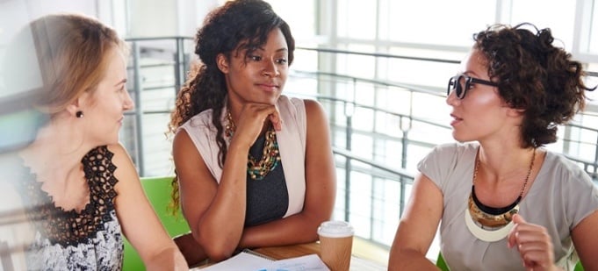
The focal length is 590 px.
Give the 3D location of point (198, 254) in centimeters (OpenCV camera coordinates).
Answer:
(-23, 27, 133)

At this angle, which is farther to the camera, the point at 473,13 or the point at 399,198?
the point at 473,13

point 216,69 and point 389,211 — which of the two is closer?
point 216,69

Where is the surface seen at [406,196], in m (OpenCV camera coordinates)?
(0.58, 0.33, 3.20)

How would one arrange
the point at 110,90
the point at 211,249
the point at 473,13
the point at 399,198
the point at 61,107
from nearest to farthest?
1. the point at 61,107
2. the point at 110,90
3. the point at 211,249
4. the point at 399,198
5. the point at 473,13

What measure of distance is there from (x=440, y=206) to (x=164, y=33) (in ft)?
13.3

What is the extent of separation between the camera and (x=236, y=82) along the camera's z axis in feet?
4.81

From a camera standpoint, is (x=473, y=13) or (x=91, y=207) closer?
(x=91, y=207)

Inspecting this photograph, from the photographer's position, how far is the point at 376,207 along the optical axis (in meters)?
3.91

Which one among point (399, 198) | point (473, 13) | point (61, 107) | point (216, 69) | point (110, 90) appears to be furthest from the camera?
point (473, 13)

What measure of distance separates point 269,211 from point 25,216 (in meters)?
0.92

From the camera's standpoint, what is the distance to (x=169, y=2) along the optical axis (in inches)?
192

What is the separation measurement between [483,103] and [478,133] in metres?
0.06

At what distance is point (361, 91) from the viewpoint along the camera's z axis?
221 inches

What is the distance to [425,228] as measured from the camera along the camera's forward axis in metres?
1.22

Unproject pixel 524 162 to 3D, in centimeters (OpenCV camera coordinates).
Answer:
(46, 6, 121)

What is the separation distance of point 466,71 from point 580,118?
261cm

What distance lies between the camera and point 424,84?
17.7 feet

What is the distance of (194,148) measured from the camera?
139 centimetres

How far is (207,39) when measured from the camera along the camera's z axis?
4.85 feet

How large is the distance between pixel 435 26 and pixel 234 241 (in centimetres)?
446

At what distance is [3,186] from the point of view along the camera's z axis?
1.44 feet

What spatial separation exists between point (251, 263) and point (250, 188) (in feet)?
1.01
